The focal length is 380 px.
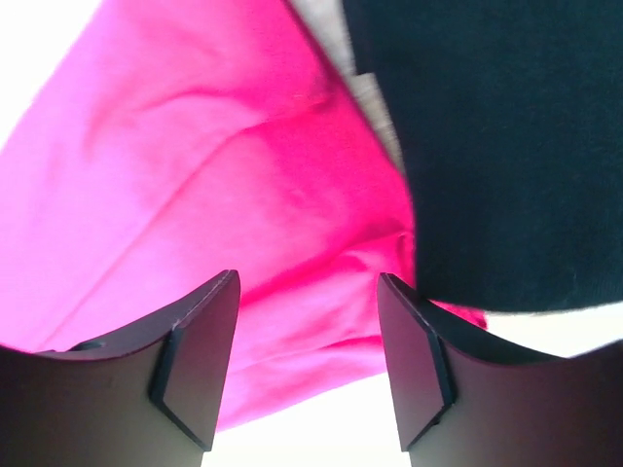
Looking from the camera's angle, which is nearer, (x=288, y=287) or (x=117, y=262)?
(x=288, y=287)

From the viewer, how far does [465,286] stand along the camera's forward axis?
0.355 ft

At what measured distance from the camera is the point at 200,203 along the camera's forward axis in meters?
0.213

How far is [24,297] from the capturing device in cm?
28.1

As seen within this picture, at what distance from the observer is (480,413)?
0.060m

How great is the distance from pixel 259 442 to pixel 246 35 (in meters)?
0.257

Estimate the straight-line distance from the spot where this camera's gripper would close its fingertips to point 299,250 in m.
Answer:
0.057

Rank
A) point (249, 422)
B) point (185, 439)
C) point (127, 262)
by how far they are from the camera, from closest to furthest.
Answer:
point (185, 439)
point (127, 262)
point (249, 422)

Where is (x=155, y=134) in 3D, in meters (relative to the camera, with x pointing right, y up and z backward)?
(-0.085, 0.053, -0.205)

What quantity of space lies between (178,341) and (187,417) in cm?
2.1

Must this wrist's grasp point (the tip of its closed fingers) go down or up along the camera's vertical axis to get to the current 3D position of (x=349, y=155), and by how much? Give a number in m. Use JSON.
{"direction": "up", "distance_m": 0.055}

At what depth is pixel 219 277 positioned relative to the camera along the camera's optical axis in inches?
5.17

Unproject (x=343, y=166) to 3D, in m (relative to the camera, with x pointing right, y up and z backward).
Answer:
(0.014, 0.032, -0.183)

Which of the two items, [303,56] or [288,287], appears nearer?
[303,56]

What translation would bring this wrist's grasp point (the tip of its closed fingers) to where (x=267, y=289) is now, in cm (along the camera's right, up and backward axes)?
(-2.3, -1.4, -7.0)

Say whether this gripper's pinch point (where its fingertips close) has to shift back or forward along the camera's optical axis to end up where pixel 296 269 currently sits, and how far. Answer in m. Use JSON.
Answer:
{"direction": "forward", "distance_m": 0.060}

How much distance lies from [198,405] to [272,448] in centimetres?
20.1

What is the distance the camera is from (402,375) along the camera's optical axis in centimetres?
10.8

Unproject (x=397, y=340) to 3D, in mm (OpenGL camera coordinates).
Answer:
(25, -32, -113)

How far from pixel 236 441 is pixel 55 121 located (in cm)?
24.2

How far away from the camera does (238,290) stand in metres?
0.146

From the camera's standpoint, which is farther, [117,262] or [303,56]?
[117,262]

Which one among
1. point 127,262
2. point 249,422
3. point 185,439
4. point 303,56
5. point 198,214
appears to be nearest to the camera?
point 185,439

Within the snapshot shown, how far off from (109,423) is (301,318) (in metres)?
0.163

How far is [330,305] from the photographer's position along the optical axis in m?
0.207

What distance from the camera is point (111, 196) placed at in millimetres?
227

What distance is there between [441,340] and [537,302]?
3.8cm
